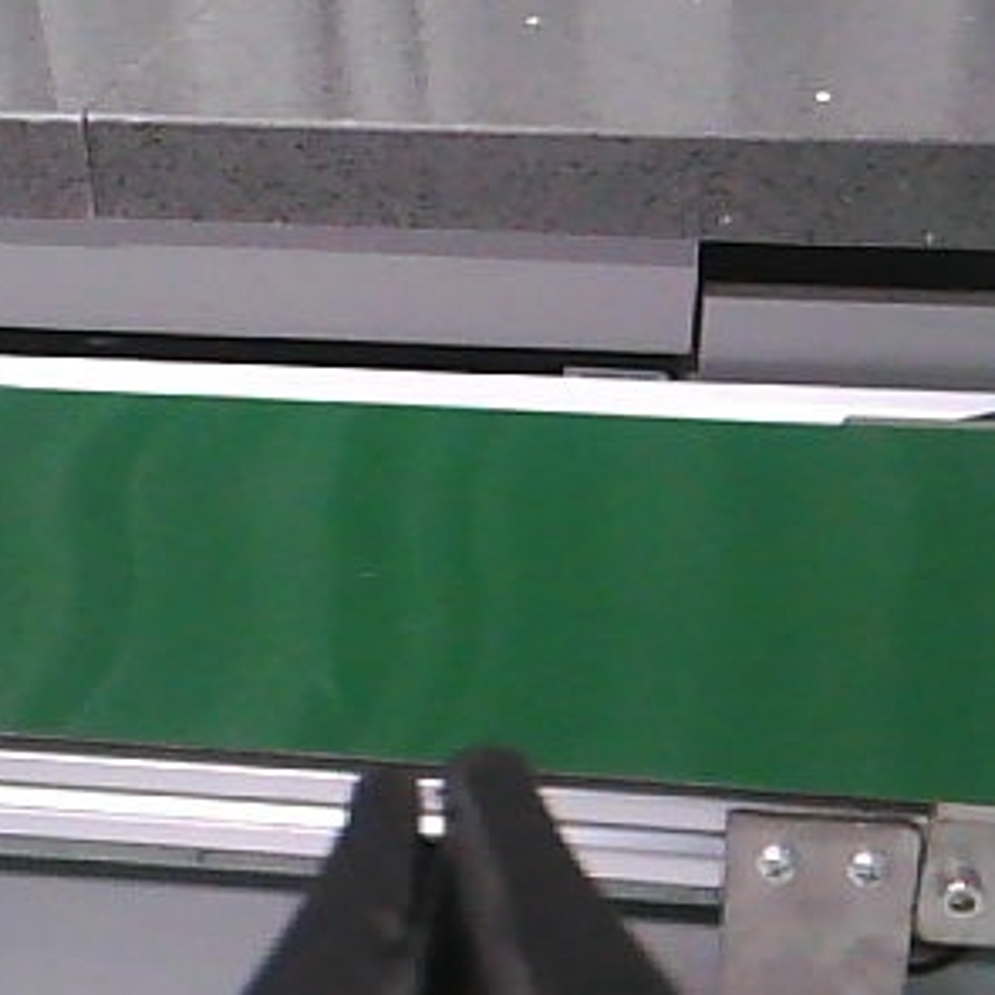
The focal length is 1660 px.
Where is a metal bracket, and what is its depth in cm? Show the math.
Location: (821, 878)
Edge pixels: (723, 950), (905, 965)
Size in pixels = sqrt((905 - 723)^2 + (965 - 950)^2) = 183 px
Real size ≈ 3.2 cm
Distance = focal length * real size / size in pixels = 1660 * 3.2 / 183 = 29.0 cm
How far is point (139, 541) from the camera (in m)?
0.376
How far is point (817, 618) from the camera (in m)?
0.345
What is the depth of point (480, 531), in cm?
37.9
